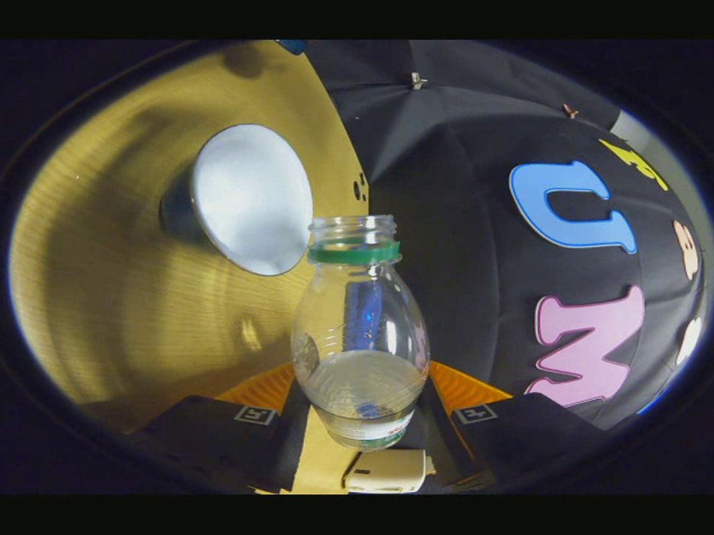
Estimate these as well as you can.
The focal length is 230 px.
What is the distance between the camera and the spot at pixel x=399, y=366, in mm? Approximately 86 mm
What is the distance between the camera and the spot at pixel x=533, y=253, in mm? Approximately 313 mm
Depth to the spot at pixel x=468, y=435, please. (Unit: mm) Approximately 47 mm
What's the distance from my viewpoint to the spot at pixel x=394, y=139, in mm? Approximately 488 mm
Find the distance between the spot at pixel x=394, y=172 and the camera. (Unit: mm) Approximately 519 mm
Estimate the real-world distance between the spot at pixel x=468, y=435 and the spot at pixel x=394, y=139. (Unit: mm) Approximately 635 mm
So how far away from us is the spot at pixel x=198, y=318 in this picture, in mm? Approximately 91 mm
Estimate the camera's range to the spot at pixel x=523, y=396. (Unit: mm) Approximately 61 mm
